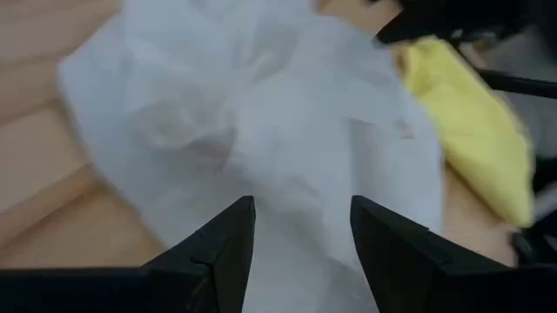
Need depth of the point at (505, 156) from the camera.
41.4 centimeters
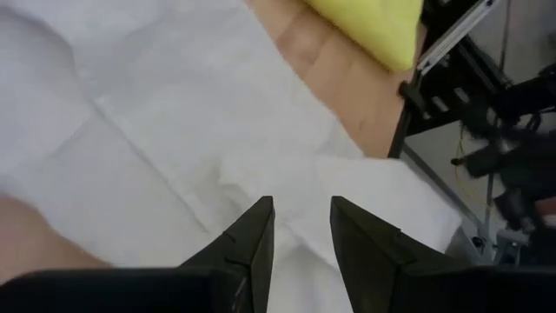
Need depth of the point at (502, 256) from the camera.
137.6 centimeters
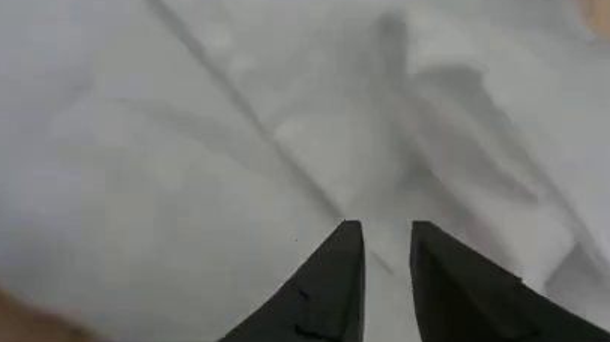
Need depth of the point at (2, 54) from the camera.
11.1 centimeters
